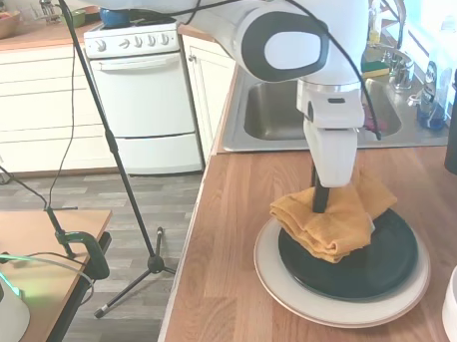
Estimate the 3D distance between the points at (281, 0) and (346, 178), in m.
0.239
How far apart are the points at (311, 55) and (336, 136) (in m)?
0.106
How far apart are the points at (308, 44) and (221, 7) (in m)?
0.156
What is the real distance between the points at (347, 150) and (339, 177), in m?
0.039
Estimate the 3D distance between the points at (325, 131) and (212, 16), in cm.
22.6
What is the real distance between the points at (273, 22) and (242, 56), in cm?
5.4
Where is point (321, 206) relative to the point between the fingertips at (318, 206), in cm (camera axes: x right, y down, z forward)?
0.2, -0.2, -1.3
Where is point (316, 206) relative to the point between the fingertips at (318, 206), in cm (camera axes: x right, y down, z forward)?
-0.6, -0.2, -1.3
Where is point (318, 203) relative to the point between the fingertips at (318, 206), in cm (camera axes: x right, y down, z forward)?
-0.4, -0.7, -1.7
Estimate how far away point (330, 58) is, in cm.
49.0
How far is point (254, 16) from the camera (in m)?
0.462
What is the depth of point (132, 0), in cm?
43.5
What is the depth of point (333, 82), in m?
0.504
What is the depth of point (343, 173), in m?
0.497
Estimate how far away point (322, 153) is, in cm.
48.9
